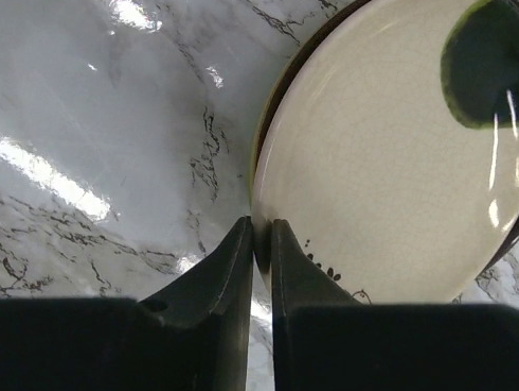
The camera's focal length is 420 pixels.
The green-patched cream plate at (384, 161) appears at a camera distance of 7 inches.
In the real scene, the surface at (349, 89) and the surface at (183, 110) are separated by 3 inches, point to point.
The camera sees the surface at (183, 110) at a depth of 7 inches.
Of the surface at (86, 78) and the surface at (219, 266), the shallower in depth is the surface at (219, 266).
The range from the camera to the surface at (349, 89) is 7 inches.
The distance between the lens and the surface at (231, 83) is 7 inches.
